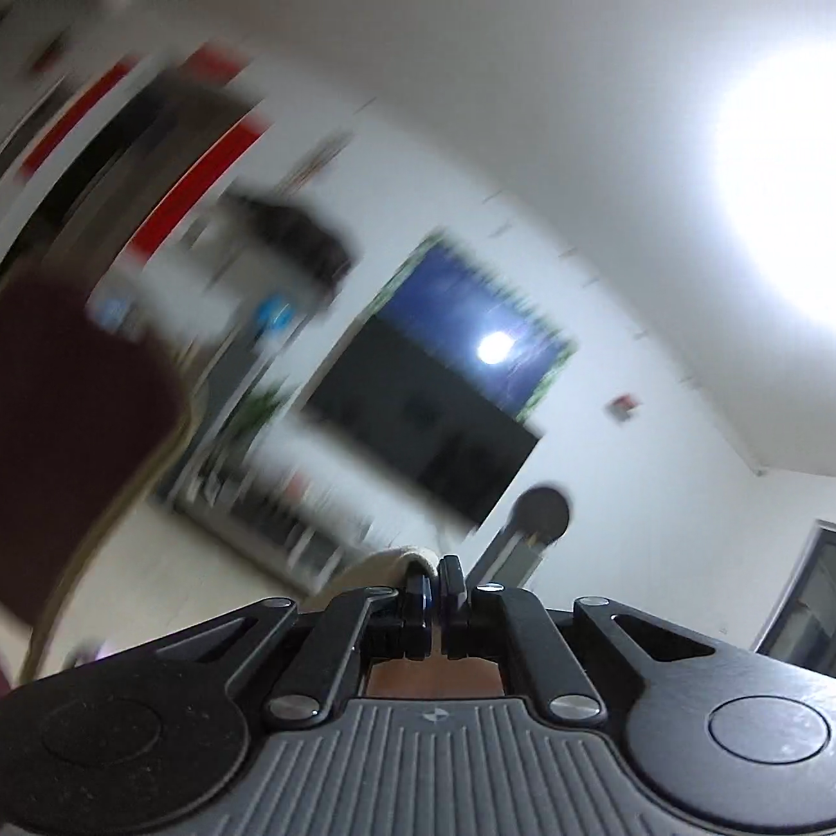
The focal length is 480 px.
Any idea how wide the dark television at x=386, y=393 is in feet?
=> 2.1 feet
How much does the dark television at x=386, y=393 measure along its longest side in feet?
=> 3.9 feet
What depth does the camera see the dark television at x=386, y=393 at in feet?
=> 8.4 feet
